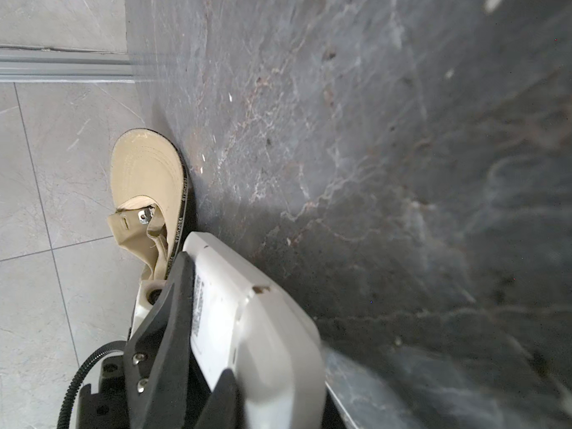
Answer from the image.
Estimate the left/right move needed to align the gripper with the detached white back cover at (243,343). [metres] Reply in plain English.

Roughly 0.008 meters left.

wrist view, fingers at the detached white back cover, up or down? Reply in plain English.

Nudge it up.

